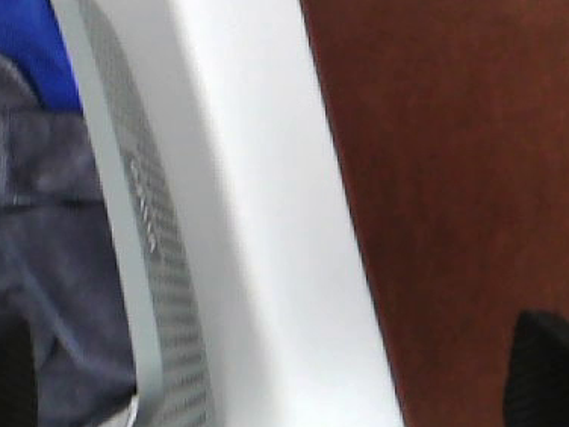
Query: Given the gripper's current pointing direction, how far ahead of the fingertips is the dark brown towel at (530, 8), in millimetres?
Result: 366 millimetres
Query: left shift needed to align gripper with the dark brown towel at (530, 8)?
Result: no
